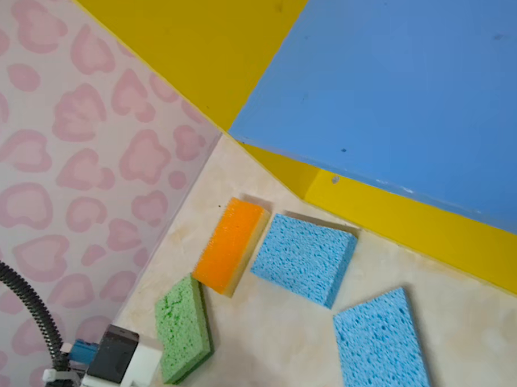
Q1. A curtain drawn across the picture starting from the right side would cover which first, the blue sponge at column 383, row 370 or the orange sponge at column 235, row 235?
A1. the blue sponge

Q2. Dragging both straight at the camera, does the green sponge at column 178, row 308 reach it before the blue sponge at column 383, row 370?
A2. no

Q3. Leaving out the nearer of the blue sponge at column 383, row 370 and the orange sponge at column 235, row 235 to the camera, is the blue sponge at column 383, row 370 the one left?
A3. no

Q4. To check whether a tray fits between them, you run a ruler from the blue sponge at column 383, row 370 toward the orange sponge at column 235, row 235. Which way in the picture does it point, left or right?
A4. left

